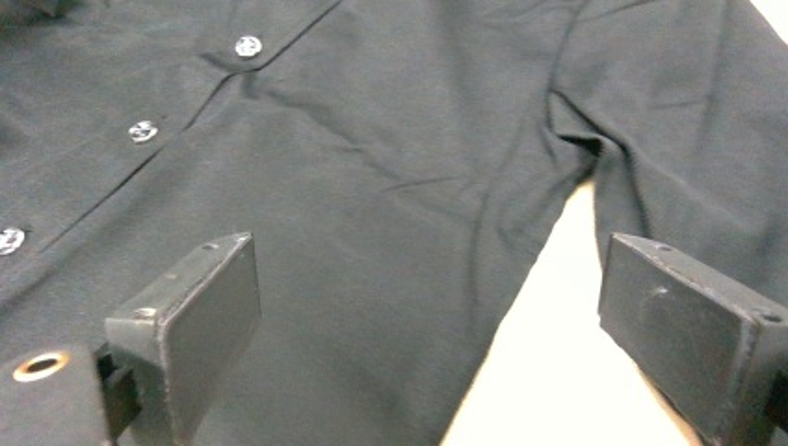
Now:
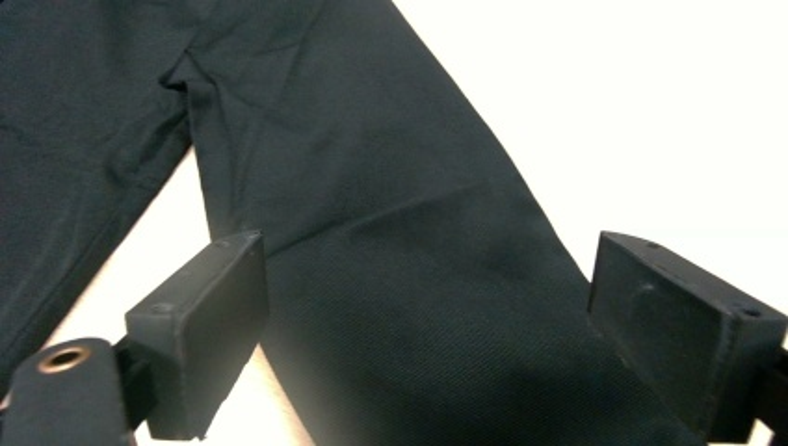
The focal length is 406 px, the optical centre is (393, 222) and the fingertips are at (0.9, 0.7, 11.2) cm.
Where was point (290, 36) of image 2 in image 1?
[686, 89]
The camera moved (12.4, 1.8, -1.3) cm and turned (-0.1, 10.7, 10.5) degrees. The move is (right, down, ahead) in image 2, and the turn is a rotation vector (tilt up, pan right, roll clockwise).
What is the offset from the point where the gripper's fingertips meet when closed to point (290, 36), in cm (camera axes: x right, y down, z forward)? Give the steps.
Match in image 1: (686, 89)
Lens distortion: small
Without the rotation = (686, 89) rotated by (0.1, -10.7, -10.5) degrees = (559, 62)
Shift in x = 559 - 290 = 269 px
Pixels from centre = 559 - 393 = 166 px
Depth = (focal length × move right - pixels from centre × move ahead) / shift = (406 × 12.4 - 166 × (-1.3)) / 269 = (5034.4 - (-215.8)) / 269 = 5250.2 / 269 = 19.5 cm
Right of the camera = (x - centre x) × depth / focal length = (290 - 393) × 19.5 / 406 = -4.9 cm
Down from the camera = (y - centre y) × depth / focal length = (36 - 222) × 19.5 / 406 = -8.9 cm
Offset = (right, down, depth) - fingertips = (-4.9, -8.9, 19.5) - (0.9, 0.7, 11.2) = (-5.8, -9.6, 8.3) cm
Would closing now pinch that exact spot? no
